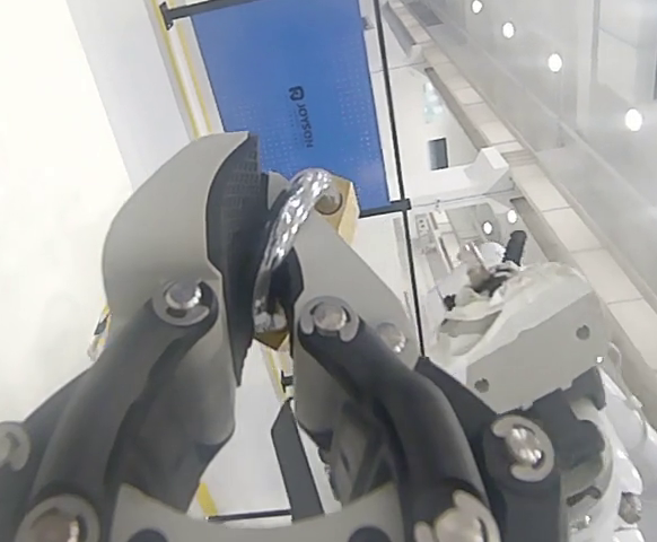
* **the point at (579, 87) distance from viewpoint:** 6.2 m
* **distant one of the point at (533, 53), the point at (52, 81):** the point at (533, 53)
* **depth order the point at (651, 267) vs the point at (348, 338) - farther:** the point at (651, 267)
